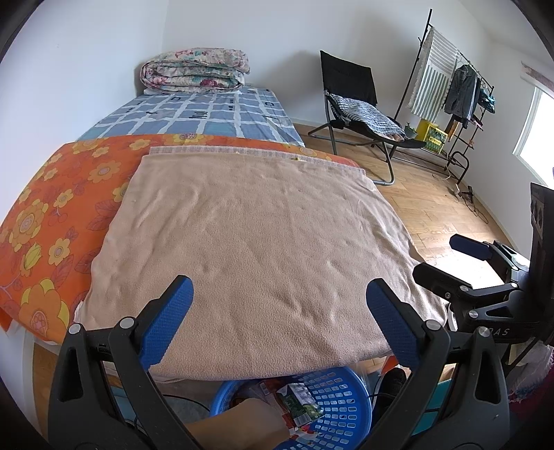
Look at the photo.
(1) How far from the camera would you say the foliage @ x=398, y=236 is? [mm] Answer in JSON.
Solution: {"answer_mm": null}
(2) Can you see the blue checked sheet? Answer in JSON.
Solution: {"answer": true}
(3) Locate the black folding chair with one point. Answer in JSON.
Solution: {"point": [349, 75]}
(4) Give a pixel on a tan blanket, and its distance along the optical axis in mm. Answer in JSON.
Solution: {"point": [249, 248], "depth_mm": 342}
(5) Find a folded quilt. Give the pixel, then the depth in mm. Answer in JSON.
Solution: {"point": [195, 71], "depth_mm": 1066}
